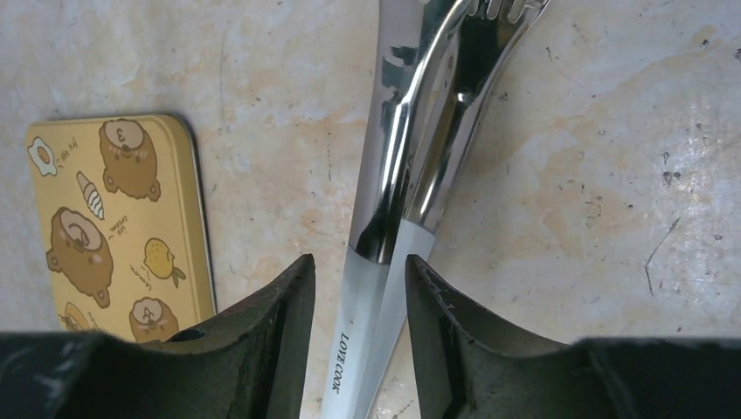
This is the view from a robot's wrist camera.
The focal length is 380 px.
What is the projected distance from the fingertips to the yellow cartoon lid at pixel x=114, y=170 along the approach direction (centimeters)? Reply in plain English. Counting only the direction the gripper points, the yellow cartoon lid at pixel x=114, y=170 is ahead of the jaw tips by 10.4 cm.
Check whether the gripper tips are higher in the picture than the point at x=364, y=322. Yes.
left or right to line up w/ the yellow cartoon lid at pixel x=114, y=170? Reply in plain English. Horizontally, the yellow cartoon lid at pixel x=114, y=170 is offset from the gripper to the left.
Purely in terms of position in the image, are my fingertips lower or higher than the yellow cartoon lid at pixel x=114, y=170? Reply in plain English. The fingertips are lower in the image.
